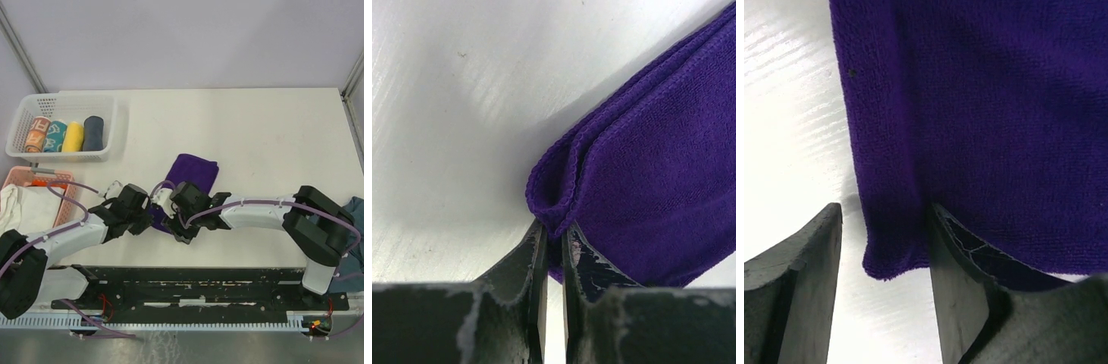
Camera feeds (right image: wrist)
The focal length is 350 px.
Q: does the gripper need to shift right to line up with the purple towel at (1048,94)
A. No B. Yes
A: B
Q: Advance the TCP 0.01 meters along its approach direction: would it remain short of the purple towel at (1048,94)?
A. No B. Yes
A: B
